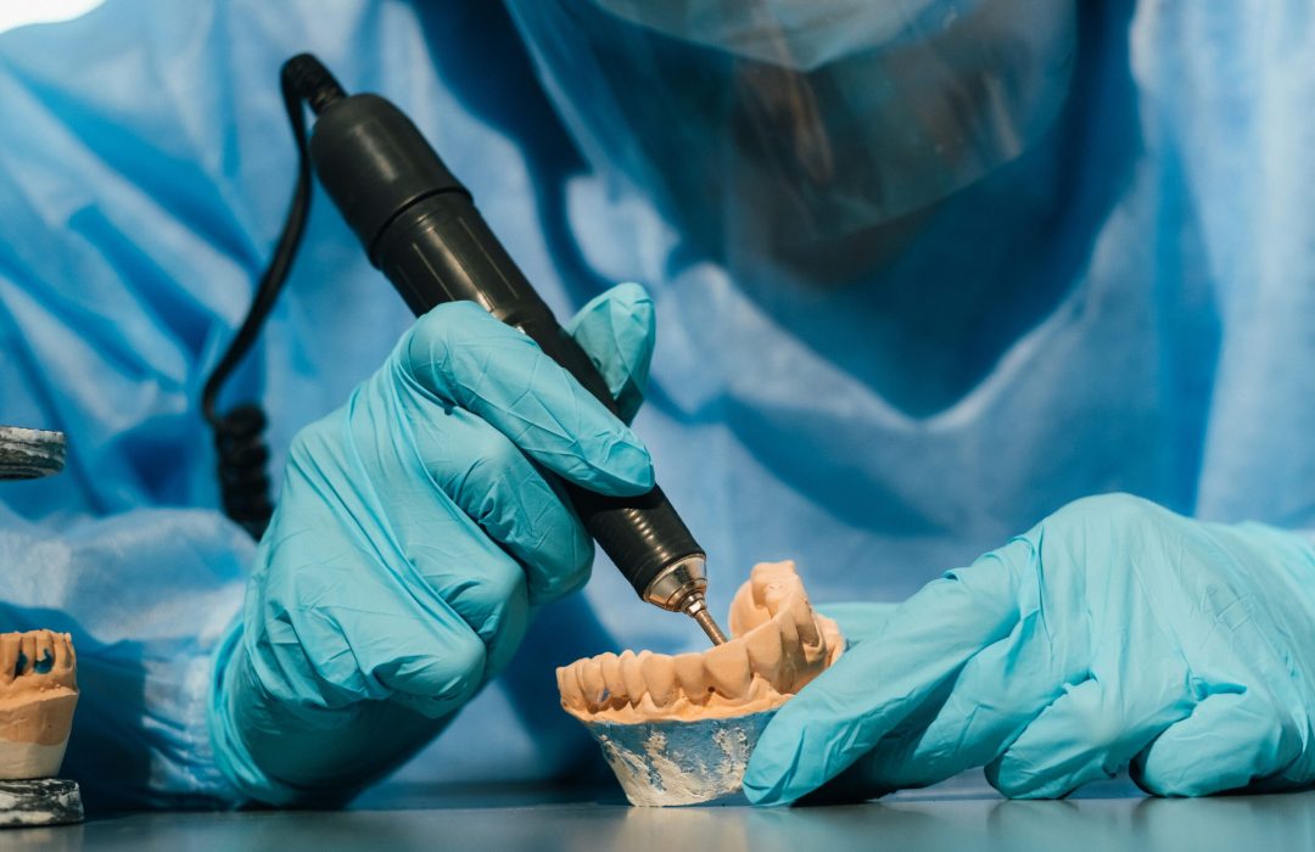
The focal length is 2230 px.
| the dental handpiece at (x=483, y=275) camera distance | 526 mm |
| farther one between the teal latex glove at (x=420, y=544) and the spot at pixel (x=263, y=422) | the spot at pixel (x=263, y=422) |
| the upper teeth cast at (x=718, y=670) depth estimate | 468 mm |
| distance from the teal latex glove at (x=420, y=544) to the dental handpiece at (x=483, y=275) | 65 mm |
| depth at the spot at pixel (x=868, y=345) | 653 mm |
